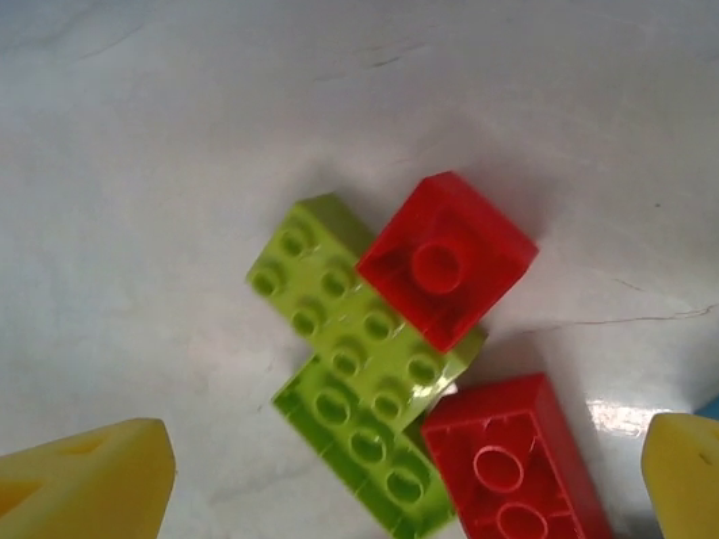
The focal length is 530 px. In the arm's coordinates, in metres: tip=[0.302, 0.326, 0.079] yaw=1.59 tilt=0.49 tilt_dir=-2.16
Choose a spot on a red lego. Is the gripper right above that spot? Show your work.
Red lego: at (501, 443)
Where the gripper would land: (487, 336)
Offset right in the picture ≈ 0.008 m
Offset up in the picture ≈ -0.022 m
Picture right, in the arm's axes = (cos(yaw), sin(yaw)) = (cos(1.59), sin(1.59)) = (-0.019, 1.000)
Picture up, in the arm's axes = (-sin(yaw), cos(yaw)) = (-1.000, -0.019)
Move = offset right · picture right + offset up · picture up = 0.008 · (-0.019, 1.000) + (-0.022) · (-1.000, -0.019) = (0.022, 0.008) m
Target = tip + move = (0.302, 0.326) + (0.022, 0.008) = (0.324, 0.334) m
Distance to move = √(0.022² + 0.008²) = 0.023 m
Lined up (within 0.02 m)? 0.023 ≥ 0.02, so no
